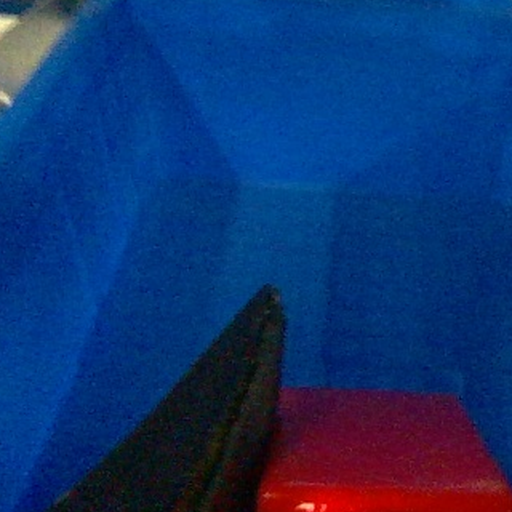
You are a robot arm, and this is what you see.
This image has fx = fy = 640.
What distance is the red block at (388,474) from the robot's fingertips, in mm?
28 mm.
